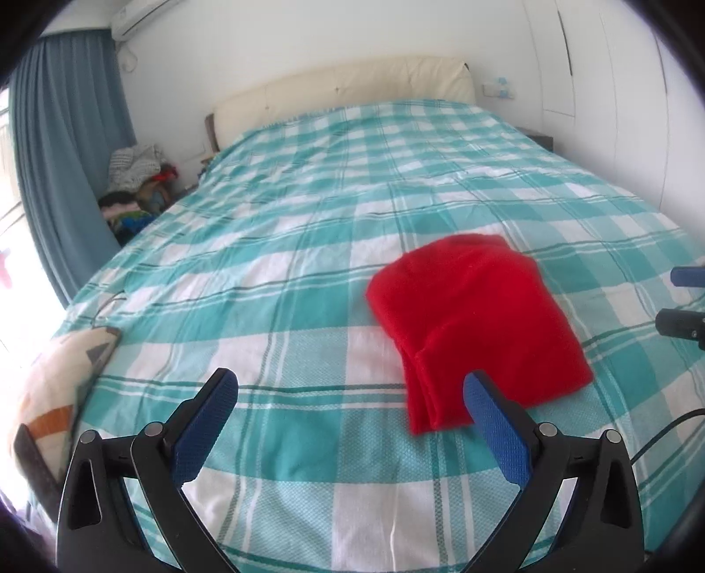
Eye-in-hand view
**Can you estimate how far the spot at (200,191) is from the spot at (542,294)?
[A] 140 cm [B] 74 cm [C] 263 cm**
A

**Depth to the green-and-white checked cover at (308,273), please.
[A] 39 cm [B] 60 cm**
A

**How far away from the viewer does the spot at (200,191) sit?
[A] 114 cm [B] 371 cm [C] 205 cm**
A

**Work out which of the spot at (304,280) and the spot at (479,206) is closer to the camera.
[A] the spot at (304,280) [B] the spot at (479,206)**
A

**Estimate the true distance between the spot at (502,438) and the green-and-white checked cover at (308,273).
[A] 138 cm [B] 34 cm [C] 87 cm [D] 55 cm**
B

